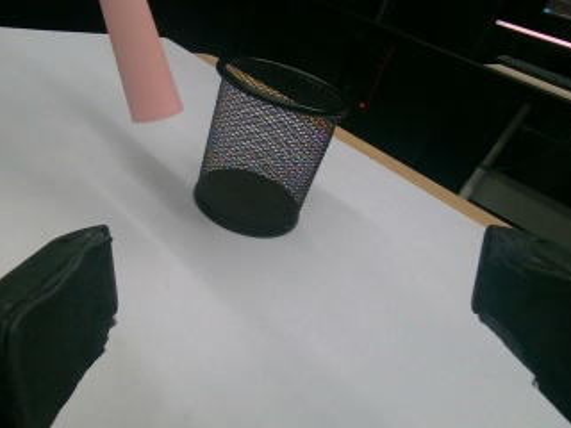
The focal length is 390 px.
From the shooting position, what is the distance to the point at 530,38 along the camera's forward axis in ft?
4.542

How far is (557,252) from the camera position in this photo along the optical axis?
0.246 ft

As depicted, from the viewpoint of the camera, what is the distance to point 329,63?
1.516 meters

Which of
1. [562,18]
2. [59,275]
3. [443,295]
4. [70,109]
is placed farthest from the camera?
[562,18]

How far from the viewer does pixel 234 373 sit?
0.181m

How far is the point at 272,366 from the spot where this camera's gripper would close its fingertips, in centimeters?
10.5

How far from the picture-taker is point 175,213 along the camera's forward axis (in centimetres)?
26.4

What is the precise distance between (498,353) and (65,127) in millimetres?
357

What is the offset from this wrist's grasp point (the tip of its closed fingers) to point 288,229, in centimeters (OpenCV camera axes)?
(0.0, 0.5, 17.3)

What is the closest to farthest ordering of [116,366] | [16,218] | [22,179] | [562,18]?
[116,366], [16,218], [22,179], [562,18]

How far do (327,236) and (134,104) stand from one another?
16.6cm

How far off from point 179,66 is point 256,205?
35.3 cm

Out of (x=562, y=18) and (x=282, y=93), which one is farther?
(x=562, y=18)

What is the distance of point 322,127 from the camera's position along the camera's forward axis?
0.236 m

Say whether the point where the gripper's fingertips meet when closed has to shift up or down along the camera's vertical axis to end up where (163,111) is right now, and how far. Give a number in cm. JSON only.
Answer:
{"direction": "up", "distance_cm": 6.7}

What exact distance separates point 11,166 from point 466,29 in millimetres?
1596

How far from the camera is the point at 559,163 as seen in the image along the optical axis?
146.3 cm

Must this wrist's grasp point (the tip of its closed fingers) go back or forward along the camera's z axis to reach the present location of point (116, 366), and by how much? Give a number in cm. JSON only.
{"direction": "forward", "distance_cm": 5.1}

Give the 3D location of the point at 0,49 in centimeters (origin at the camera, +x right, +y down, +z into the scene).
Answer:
(-29.8, -17.3, 38.5)

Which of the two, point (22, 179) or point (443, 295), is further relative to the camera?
point (443, 295)

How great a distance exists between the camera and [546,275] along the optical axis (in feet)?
0.234

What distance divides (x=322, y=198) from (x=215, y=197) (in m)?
0.115

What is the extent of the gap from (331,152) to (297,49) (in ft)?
4.131

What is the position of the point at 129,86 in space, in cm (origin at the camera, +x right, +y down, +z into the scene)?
(-9.1, -7.4, 21.9)

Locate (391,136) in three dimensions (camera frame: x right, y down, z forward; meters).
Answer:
(0.489, -0.361, 1.834)

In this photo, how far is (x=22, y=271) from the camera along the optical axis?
2.59 inches

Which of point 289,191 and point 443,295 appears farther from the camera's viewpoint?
point 443,295
